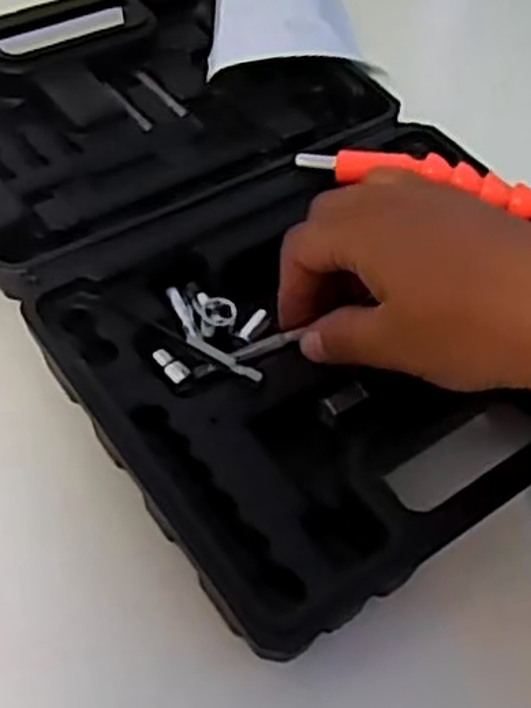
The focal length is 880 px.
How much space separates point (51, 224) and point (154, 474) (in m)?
0.132

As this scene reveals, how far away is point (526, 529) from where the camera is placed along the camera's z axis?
32.0 cm

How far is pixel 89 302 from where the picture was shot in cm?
34.3

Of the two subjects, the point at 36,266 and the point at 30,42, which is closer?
the point at 36,266

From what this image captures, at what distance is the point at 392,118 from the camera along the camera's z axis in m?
0.417

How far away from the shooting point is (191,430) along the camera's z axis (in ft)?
1.023

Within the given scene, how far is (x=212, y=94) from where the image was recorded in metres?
0.444

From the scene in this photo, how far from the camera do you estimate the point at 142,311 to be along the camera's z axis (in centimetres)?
34.0

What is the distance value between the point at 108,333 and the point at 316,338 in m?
0.079

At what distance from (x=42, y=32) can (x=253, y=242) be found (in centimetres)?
18.0

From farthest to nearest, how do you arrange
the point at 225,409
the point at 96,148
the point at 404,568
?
the point at 96,148, the point at 225,409, the point at 404,568

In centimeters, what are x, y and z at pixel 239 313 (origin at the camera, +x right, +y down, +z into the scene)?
(-1.1, -1.6, 35.1)

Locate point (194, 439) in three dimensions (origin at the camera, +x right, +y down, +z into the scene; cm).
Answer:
(-2.5, 3.0, 30.9)

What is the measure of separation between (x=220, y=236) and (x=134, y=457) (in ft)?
0.363

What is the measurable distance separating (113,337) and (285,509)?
9.4 cm

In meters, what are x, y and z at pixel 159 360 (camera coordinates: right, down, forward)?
(-0.041, 0.002, 0.336)

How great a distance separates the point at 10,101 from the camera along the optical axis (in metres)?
0.429

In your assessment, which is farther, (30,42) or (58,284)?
(30,42)

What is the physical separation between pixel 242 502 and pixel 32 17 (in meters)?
0.291

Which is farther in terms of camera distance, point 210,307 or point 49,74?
point 49,74

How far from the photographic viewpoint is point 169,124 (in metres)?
0.425

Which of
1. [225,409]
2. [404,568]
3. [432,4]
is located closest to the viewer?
[404,568]

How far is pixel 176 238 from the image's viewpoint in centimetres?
35.8
